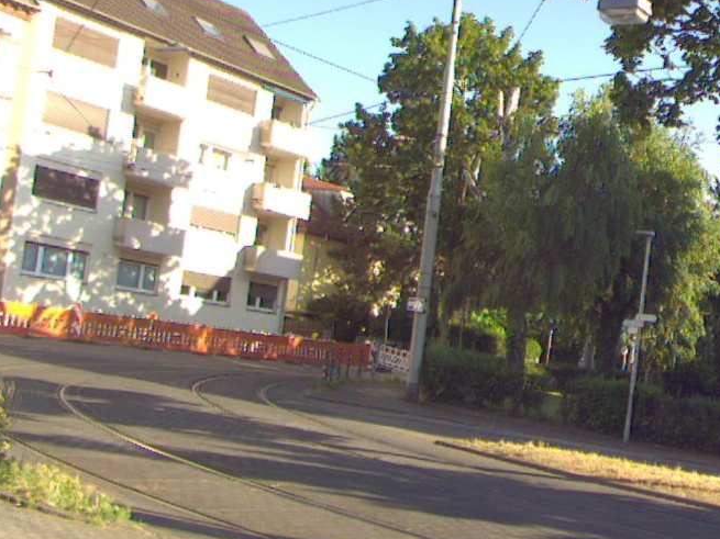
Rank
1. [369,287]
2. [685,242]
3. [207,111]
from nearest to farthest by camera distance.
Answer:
1. [685,242]
2. [207,111]
3. [369,287]

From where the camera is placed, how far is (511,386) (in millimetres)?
25769

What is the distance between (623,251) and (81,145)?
22795 millimetres

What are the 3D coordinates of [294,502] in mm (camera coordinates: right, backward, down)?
(-600, -10672, 2156)

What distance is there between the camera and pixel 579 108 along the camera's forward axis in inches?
1100

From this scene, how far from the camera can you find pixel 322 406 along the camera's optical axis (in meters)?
25.2

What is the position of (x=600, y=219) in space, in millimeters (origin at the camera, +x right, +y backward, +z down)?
(6247, -27840, -1304)

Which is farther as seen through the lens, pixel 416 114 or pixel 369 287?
pixel 369 287

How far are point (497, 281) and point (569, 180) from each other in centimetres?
321

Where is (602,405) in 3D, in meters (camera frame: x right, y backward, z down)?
(5.47, -24.00, 2.96)

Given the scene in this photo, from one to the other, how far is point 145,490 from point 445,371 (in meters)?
17.1

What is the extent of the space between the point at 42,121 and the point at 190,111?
237 inches

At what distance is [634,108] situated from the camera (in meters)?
16.0

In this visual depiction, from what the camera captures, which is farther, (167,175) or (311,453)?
(167,175)

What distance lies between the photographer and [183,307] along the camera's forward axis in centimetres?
4925

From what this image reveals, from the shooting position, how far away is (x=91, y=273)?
151 ft

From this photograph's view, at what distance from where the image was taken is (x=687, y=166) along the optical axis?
3467 centimetres

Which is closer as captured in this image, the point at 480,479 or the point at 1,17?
the point at 480,479

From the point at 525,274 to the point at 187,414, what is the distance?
1158 centimetres

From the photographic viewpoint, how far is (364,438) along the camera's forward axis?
60.8ft

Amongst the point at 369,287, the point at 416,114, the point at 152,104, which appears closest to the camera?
the point at 416,114

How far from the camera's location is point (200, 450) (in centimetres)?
1402

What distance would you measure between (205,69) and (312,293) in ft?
63.9
